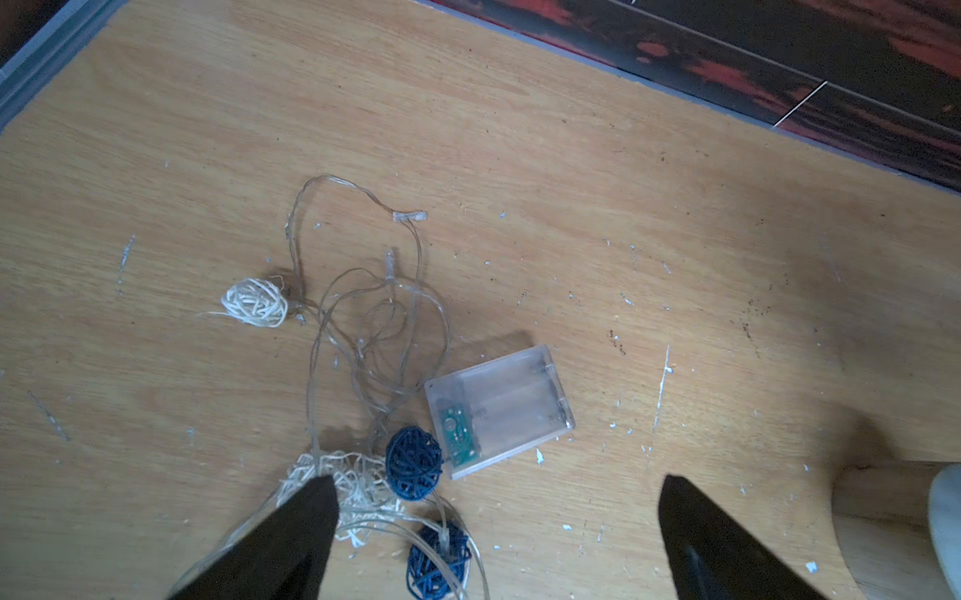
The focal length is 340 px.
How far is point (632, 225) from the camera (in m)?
0.283
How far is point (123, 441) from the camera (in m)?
0.166
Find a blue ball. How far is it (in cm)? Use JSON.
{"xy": [412, 461], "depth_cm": 16.5}
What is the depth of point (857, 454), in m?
0.252
